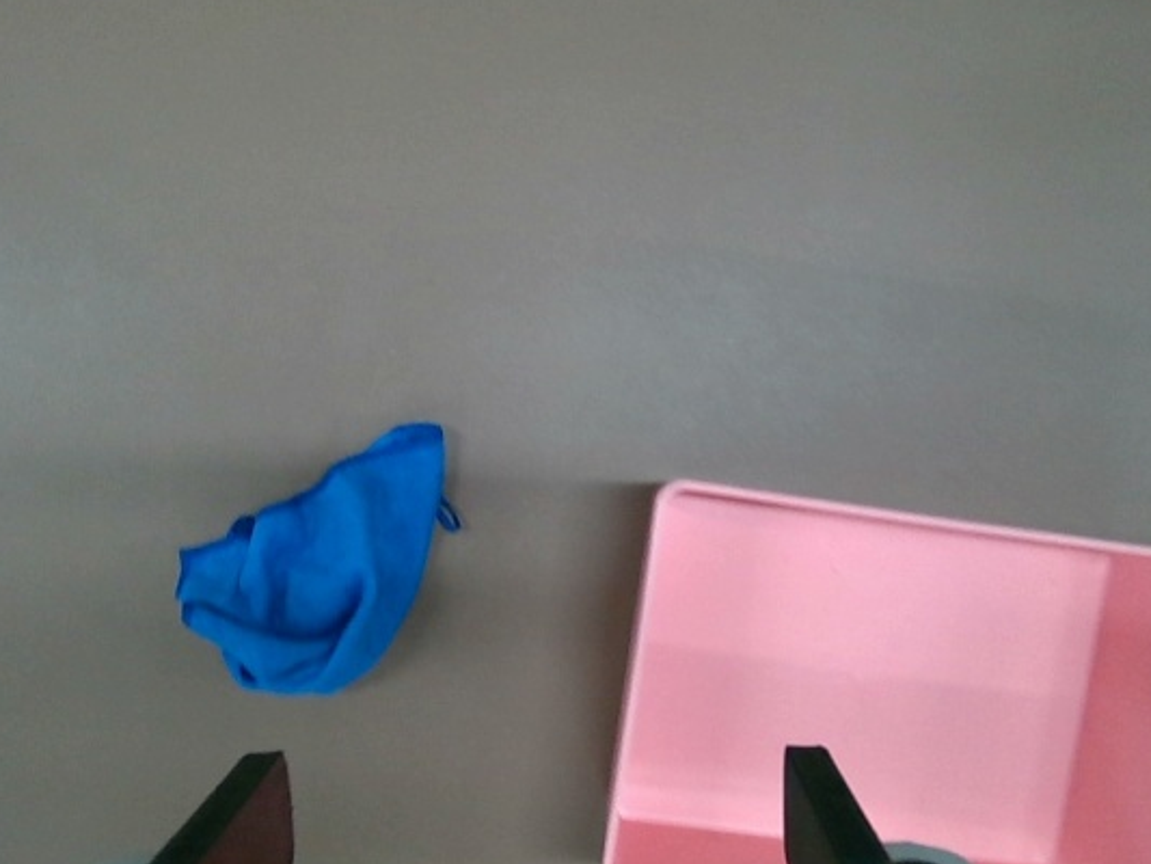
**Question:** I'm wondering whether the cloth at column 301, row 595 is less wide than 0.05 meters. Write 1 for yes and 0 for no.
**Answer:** 0

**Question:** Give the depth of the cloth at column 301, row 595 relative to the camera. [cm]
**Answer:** 50.3 centimeters

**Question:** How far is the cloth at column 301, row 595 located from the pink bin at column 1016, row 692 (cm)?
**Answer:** 46.2 centimeters

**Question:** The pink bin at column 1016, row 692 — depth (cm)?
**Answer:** 54.6 centimeters

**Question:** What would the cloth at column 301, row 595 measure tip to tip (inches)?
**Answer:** 6.2 inches

